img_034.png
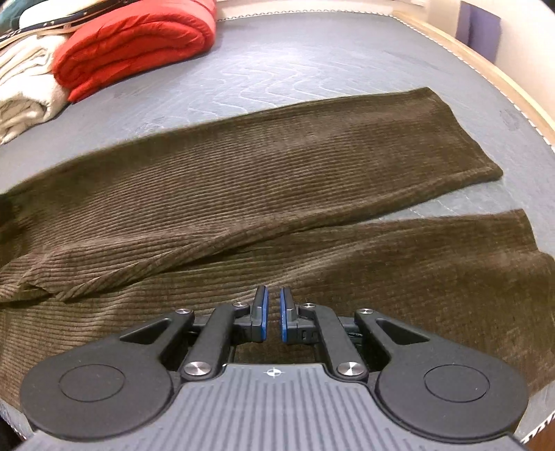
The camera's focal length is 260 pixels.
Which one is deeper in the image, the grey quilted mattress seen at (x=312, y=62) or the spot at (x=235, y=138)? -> the grey quilted mattress seen at (x=312, y=62)
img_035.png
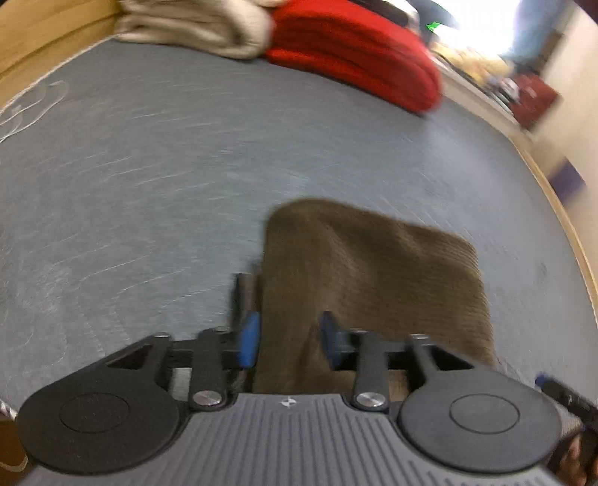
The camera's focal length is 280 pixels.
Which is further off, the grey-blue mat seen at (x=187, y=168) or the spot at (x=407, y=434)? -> the grey-blue mat seen at (x=187, y=168)
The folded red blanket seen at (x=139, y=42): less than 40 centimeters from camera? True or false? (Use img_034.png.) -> false
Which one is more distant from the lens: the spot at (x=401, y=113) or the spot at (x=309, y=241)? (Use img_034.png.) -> the spot at (x=401, y=113)
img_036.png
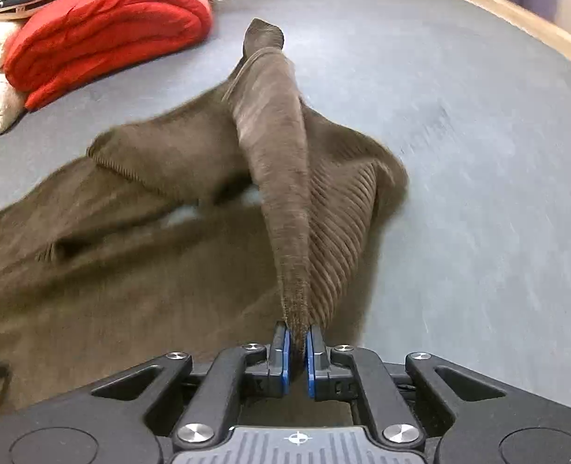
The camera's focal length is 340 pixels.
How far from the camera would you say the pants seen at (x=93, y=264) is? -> 33.1 centimeters
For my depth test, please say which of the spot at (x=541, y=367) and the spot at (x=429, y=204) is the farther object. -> the spot at (x=429, y=204)
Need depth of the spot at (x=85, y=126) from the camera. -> 61.8 centimeters
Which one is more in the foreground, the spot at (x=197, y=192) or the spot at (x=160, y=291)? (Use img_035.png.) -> the spot at (x=160, y=291)
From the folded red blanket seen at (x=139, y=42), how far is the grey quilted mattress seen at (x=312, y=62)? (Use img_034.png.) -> 54.5 centimeters
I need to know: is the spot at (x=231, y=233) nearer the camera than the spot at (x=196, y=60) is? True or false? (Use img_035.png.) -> true
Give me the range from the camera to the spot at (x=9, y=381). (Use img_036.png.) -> 26.3 centimeters
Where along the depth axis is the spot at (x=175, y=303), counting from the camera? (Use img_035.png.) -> 31.2 centimeters
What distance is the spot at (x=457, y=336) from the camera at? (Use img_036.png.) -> 23.0 centimeters
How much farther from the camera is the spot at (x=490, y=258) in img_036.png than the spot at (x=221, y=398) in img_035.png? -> 20.7 centimeters
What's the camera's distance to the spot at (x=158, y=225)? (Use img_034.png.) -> 29.2 centimeters
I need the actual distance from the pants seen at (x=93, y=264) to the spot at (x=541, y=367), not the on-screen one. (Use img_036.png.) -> 42.1 centimeters
